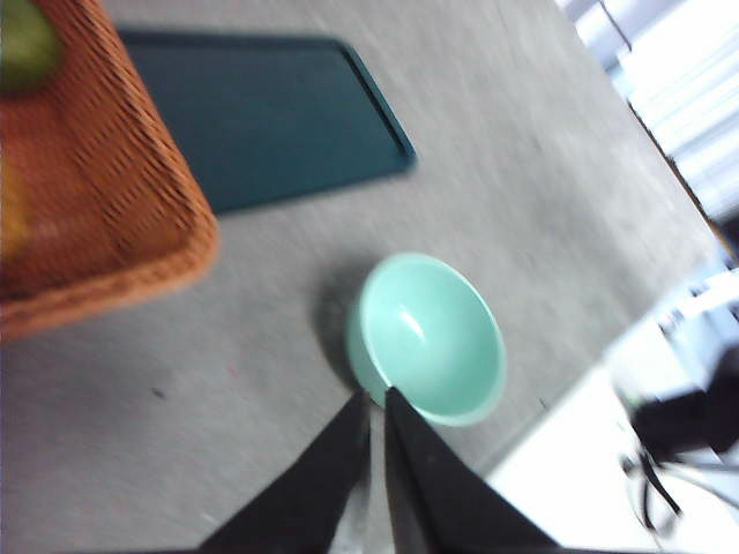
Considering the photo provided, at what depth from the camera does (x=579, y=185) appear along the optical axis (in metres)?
0.691

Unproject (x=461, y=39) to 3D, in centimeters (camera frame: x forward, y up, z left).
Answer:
(68.9, 31.2, -10.9)

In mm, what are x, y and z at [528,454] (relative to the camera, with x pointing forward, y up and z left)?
(428, -144, -122)

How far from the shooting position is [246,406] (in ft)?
1.043

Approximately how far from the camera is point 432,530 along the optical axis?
70mm

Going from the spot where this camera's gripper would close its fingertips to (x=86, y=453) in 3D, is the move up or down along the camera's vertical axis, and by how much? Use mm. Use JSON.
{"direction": "down", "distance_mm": 58}

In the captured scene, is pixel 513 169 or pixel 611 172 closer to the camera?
pixel 513 169

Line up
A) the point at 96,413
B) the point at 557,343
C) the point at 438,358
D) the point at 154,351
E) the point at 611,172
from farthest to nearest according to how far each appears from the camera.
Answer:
the point at 611,172 → the point at 557,343 → the point at 438,358 → the point at 154,351 → the point at 96,413

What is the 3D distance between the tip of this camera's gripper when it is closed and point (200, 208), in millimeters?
199

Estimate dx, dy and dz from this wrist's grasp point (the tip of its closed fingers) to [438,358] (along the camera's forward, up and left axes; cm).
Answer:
(27.6, -3.2, -4.5)

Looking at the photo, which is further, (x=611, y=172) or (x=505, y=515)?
(x=611, y=172)

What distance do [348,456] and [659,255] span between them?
0.760 metres

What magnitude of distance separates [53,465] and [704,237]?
0.927 metres

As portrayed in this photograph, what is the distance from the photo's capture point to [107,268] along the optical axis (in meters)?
0.297

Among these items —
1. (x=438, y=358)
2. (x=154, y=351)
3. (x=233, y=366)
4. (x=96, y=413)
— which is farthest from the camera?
(x=438, y=358)

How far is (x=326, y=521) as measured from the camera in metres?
0.073

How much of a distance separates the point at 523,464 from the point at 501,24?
641 mm

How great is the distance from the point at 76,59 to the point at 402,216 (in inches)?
10.53

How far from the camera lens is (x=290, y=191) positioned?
40.8cm

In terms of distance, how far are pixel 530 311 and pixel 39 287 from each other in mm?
407

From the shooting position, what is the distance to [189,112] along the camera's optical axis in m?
0.389

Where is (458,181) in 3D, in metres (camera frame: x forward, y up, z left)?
(0.546, 0.100, -0.084)

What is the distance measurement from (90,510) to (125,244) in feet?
0.461

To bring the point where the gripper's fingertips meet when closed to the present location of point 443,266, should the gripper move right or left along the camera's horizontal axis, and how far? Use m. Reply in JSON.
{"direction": "right", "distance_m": 0.048}

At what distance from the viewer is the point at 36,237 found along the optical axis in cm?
28.6

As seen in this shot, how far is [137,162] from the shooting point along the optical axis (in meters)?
0.294
